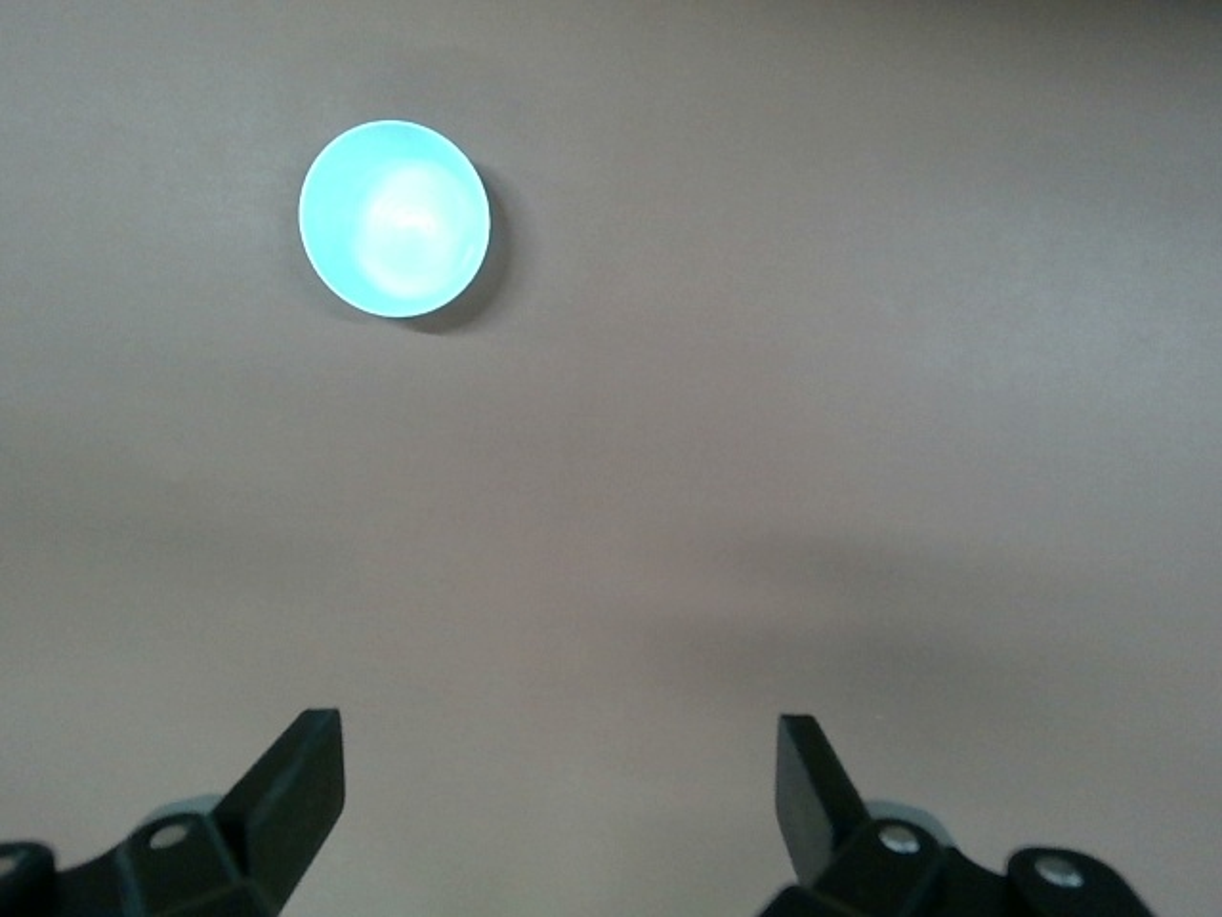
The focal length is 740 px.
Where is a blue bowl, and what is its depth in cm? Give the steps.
Location: (392, 211)
Edge pixels: (394, 121), (394, 316)
Apparent size = 316 - 121 = 195 px
Physical size ≈ 12.1 cm
Depth = focal length × physical size / apparent size = 740 × 12.1 / 195 = 45.9 cm
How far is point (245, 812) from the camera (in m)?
0.11
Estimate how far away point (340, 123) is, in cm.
49.4
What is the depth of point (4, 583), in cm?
54.1
